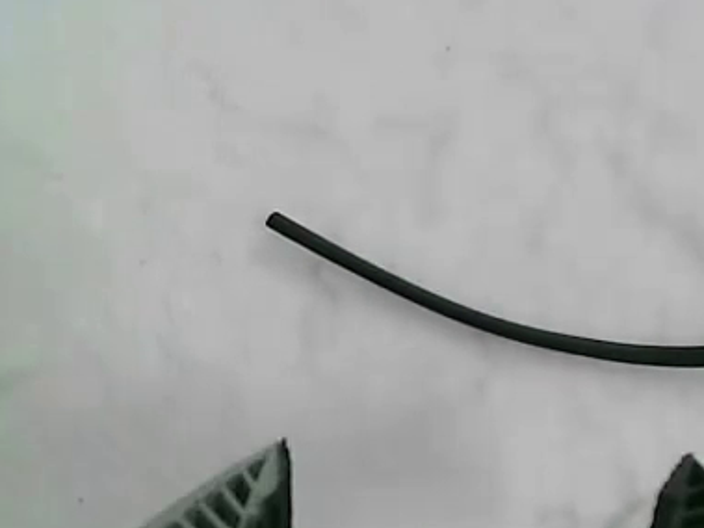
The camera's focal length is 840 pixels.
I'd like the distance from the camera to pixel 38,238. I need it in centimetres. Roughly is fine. 19 cm
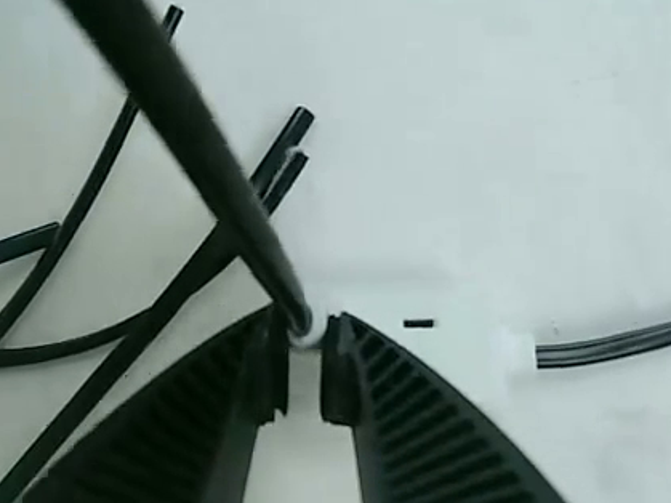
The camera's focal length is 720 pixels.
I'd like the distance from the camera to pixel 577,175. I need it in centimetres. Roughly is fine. 17 cm
